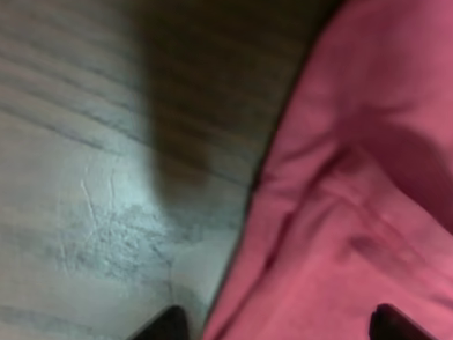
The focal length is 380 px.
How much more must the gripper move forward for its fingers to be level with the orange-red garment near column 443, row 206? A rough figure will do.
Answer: 0.06m
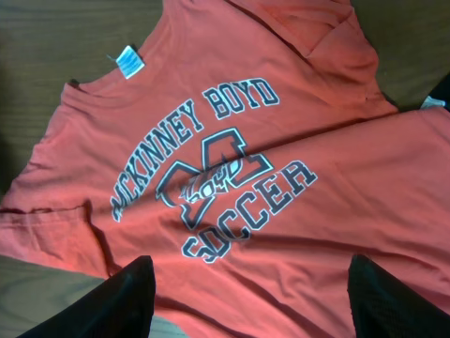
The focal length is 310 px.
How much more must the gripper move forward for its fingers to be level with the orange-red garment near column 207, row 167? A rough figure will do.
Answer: 0.30m
